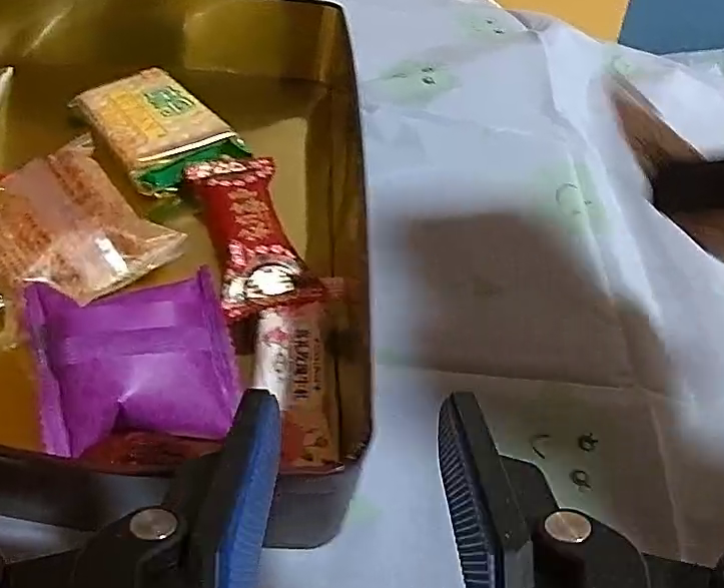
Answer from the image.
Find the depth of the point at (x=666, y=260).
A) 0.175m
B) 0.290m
B) 0.290m
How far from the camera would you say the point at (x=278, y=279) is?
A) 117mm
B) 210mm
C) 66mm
B) 210mm
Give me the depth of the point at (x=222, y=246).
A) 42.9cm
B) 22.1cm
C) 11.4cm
B) 22.1cm
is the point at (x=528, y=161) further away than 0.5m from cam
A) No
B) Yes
A) No
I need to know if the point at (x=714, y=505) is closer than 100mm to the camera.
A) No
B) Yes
A) No
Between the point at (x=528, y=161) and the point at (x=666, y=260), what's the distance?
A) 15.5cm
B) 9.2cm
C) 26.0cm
B) 9.2cm
